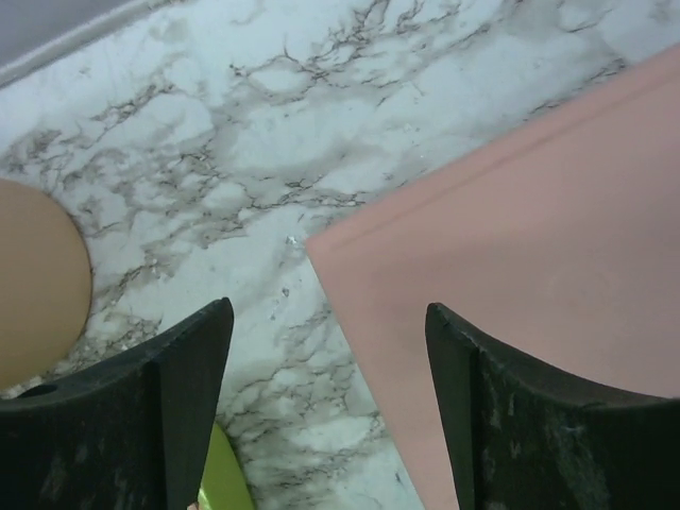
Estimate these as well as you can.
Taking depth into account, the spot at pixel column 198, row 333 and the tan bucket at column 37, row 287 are 325 mm apart.
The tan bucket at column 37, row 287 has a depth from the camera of 354 mm.
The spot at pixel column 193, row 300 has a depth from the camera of 386 mm.
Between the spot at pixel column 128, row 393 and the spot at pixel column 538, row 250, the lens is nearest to the spot at pixel column 128, row 393.
